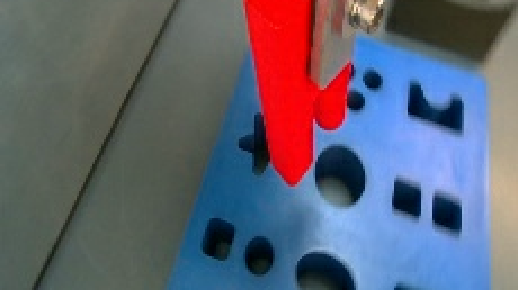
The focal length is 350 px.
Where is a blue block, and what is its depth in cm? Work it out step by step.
Location: (402, 270)
Opposite edges: (211, 165), (487, 256)
Apparent span = √((487 - 211)² + (256 - 165)²) = 291 px
Actual span ≈ 22.3 cm
Distance = focal length · actual span / apparent span = 350 · 22.3 / 291 = 26.8 cm
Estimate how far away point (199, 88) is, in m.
0.382
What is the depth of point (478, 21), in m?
0.374
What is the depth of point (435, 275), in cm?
26.2
